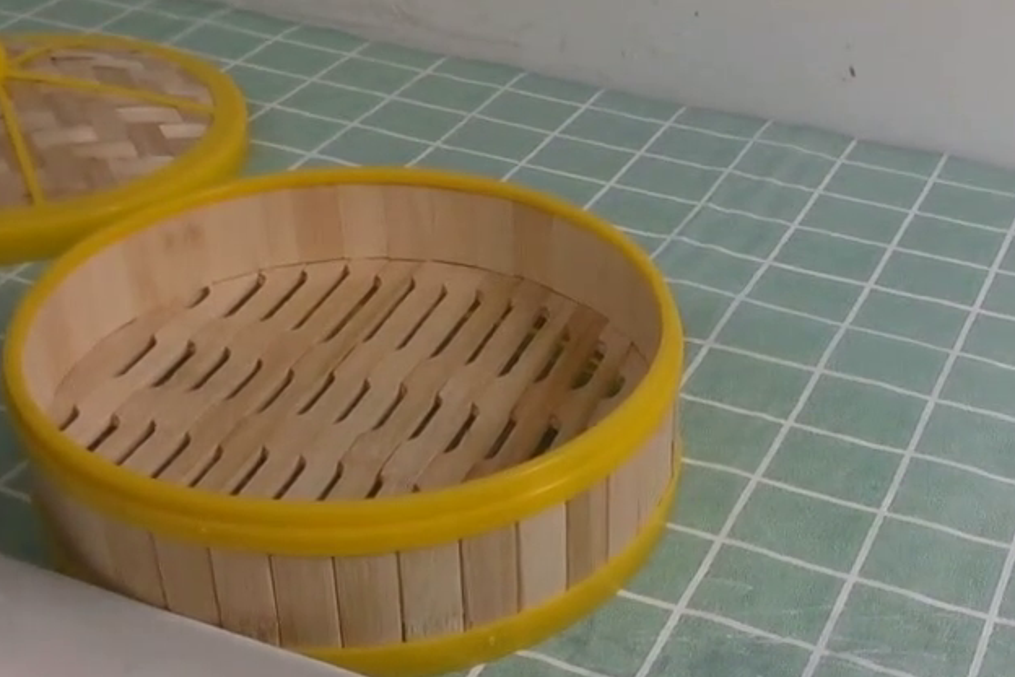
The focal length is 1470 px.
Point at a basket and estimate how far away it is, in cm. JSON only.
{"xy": [344, 363], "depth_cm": 54.6}
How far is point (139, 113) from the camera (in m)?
0.712
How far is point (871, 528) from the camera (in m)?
0.528
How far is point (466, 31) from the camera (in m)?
0.838
